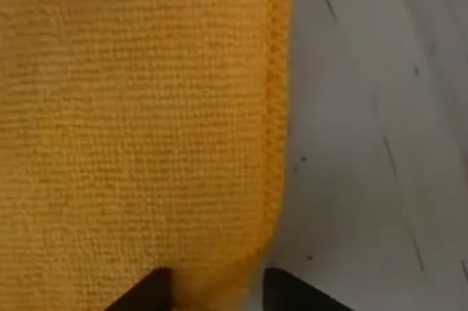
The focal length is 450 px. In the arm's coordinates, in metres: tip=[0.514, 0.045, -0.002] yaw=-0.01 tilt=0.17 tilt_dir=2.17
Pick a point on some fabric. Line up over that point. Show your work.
Fabric: pixel (15, 115)
Going straight down, the gripper lands at: (226, 292)
Error right in the picture ≈ -0.047 m
Error up in the picture ≈ 0.043 m
Picture right, in the arm's axes = (cos(yaw), sin(yaw)) = (cos(-0.01), sin(-0.01)) = (1.000, -0.010)
Picture up, in the arm's axes = (-sin(yaw), cos(yaw)) = (0.010, 1.000)
Move = error right × picture right + error up × picture up = -0.047 × (1.000, -0.010) + 0.043 × (0.010, 1.000) = (-0.047, 0.043) m
Goal = tip + move = (0.514, 0.045) + (-0.047, 0.043) = (0.467, 0.088) m
Distance to move = √((-0.047)² + 0.043²) = 0.064 m
Lined up before moving (within 0.02 m)? 0.064 ≥ 0.02, so no
